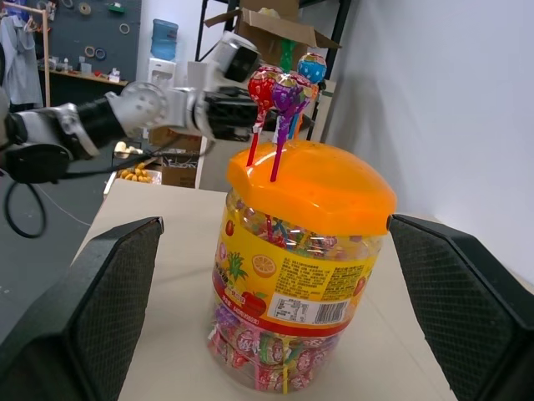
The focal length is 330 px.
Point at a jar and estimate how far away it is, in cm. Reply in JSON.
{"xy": [299, 246], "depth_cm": 23.3}
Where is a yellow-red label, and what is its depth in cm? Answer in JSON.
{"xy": [289, 294], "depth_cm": 24.7}
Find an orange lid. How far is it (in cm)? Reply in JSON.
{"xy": [327, 192], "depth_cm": 23.1}
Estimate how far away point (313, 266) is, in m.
0.24
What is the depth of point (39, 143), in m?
0.34
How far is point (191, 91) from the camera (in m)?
0.40
